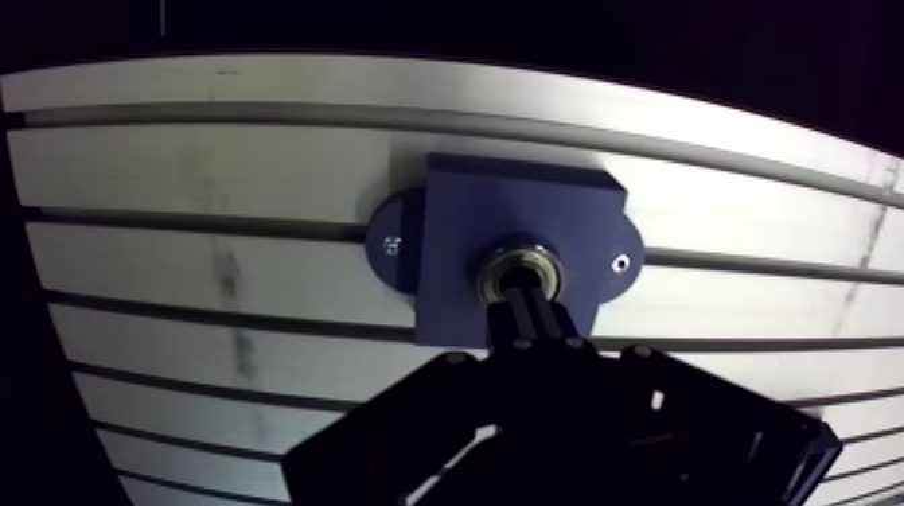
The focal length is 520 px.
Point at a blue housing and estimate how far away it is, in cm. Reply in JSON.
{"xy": [471, 209], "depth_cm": 18.6}
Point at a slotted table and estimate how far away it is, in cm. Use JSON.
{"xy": [202, 162], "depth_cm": 20.1}
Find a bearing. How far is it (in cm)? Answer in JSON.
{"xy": [518, 252], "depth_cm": 18.6}
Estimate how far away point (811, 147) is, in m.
0.195
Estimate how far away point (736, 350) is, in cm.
25.1
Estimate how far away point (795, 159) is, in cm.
19.8
